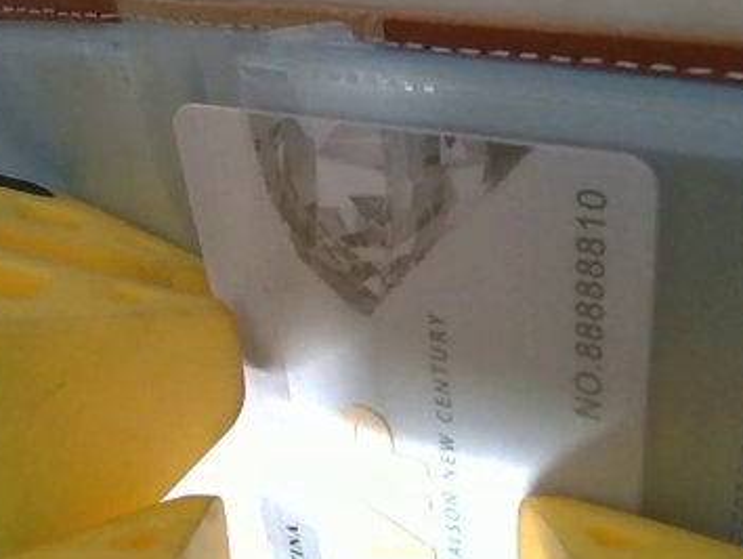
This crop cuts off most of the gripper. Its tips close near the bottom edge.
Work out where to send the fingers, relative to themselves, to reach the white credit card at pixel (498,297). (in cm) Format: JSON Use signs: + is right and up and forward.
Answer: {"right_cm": 1.2, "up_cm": 3.0, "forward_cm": 0.2}
